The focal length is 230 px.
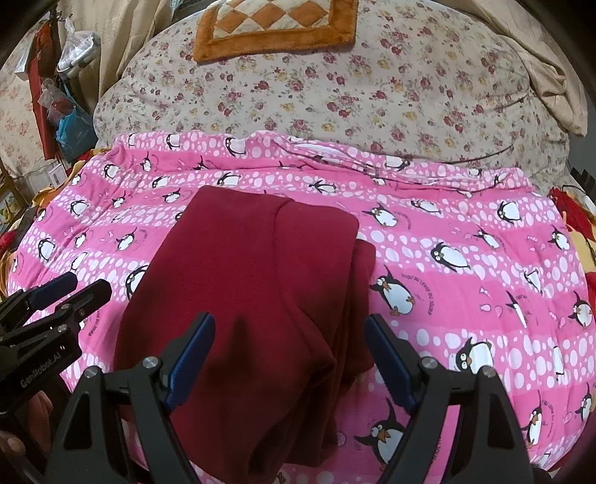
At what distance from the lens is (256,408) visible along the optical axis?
10.5 centimetres

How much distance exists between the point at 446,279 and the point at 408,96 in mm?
399

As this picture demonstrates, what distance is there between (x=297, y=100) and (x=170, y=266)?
422 millimetres

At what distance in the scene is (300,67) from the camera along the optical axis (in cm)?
37.8

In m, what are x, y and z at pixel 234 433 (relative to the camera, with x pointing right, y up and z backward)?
(-0.030, -0.102, -0.097)

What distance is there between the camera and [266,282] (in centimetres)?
15.8

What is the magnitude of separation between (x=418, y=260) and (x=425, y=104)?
0.371 meters

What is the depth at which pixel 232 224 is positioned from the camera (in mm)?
207

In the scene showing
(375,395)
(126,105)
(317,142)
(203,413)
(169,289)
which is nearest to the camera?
(203,413)

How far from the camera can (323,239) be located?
173 millimetres

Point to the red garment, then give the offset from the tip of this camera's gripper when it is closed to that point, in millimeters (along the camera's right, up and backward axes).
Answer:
[242, 298], offset (-33, 6, -26)

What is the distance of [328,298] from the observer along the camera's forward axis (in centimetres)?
14.4

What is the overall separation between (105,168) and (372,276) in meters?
0.673

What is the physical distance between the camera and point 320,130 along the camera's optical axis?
39.6 cm

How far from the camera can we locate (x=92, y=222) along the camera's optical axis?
38.6 cm

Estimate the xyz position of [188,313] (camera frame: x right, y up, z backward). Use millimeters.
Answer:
(-76, -45, -158)

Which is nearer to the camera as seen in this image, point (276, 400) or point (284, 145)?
point (276, 400)

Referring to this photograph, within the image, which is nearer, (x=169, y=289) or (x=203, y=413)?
(x=203, y=413)
